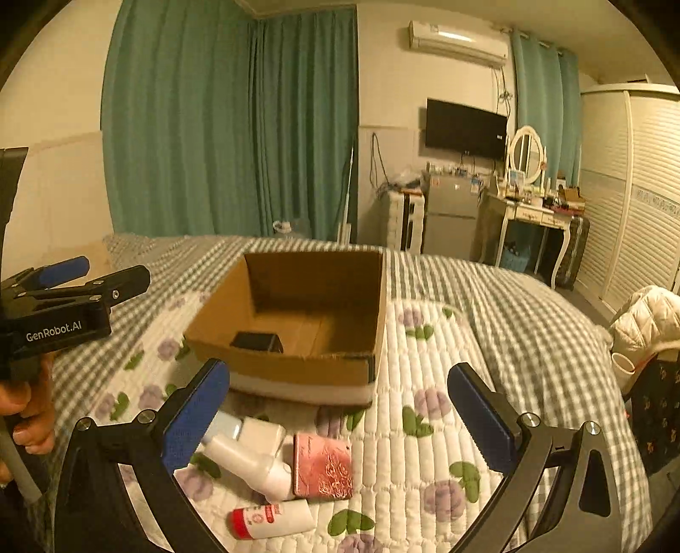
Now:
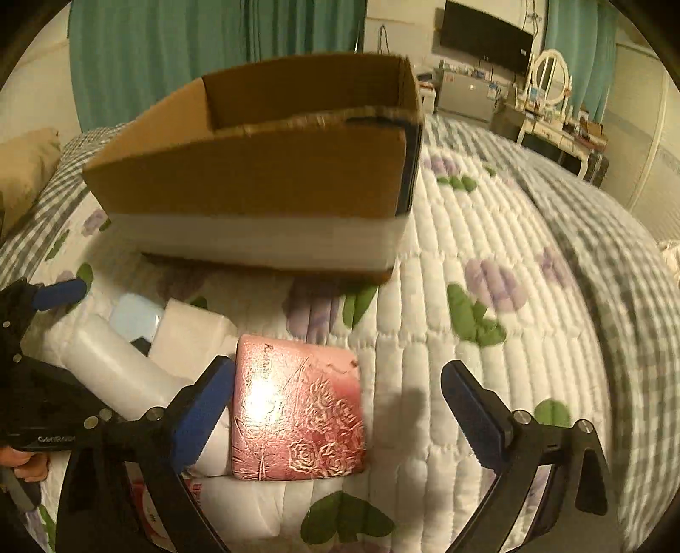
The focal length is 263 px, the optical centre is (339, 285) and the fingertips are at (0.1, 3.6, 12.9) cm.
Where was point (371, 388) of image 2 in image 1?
[361, 459]
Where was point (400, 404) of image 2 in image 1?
[375, 466]
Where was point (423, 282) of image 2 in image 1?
[389, 406]
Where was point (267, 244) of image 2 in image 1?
[303, 393]
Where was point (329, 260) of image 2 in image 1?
[338, 400]
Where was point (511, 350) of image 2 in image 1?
[436, 438]
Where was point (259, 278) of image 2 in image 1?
[298, 405]
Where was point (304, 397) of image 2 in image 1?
[325, 461]
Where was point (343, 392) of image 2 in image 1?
[343, 460]
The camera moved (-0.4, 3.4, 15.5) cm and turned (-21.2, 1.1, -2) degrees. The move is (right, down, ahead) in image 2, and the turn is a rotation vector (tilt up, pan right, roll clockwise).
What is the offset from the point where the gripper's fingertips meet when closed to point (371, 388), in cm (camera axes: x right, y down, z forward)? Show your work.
In image 1: (361, 459)
Lens distortion: too large to triangulate
Estimated depth ≈ 13.0 cm
Right of the camera ≈ 1.7 cm
Down from the camera ≈ 5.4 cm
Offset = (right, down, depth) - fingertips = (1.7, 5.4, 13.0) - (0.1, 3.6, 12.9) = (1.6, 1.8, 0.1) cm
Between the fingers? maybe
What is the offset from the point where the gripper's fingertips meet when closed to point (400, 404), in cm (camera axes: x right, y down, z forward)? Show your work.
In image 1: (375, 466)
Lens distortion: too large to triangulate
Estimated depth ≈ 12.1 cm
Right of the camera ≈ 3.1 cm
Down from the camera ≈ 6.0 cm
Offset = (right, down, depth) - fingertips = (3.1, 6.0, 12.1) - (0.1, 3.6, 12.9) = (3.0, 2.4, -0.8) cm
Between the fingers? no
